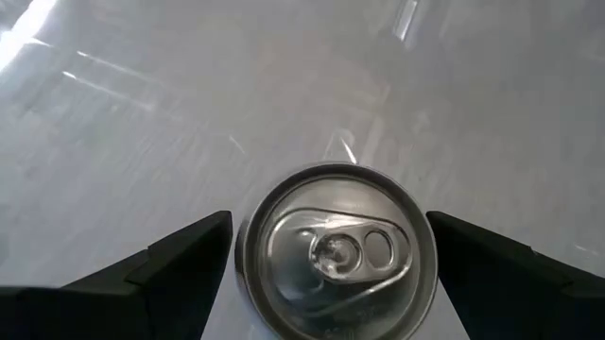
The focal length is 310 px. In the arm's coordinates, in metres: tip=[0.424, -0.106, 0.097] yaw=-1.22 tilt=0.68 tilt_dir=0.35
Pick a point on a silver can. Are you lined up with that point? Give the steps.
Silver can: at (337, 249)
Where the gripper would land if lowered straight down: (332, 226)
Gap right in the image ≈ 0.000 m
Gap up in the image ≈ -0.009 m
Image right, in the arm's axes = (cos(yaw), sin(yaw)) = (cos(-1.22), sin(-1.22)) = (0.344, -0.939)
Image up, in the arm's axes = (-sin(yaw), cos(yaw)) = (0.939, 0.344)
Move = gap right × image right + gap up × image up = 0.000 × (0.344, -0.939) + (-0.009) × (0.939, 0.344) = (-0.008, -0.003) m
Target = tip + move = (0.424, -0.106) + (-0.008, -0.003) = (0.416, -0.109) m
Length of the move = √((-0.008)² + (-0.003)²) = 0.009 m
Lined up (within 0.02 m)? 0.009 < 0.02, so yes
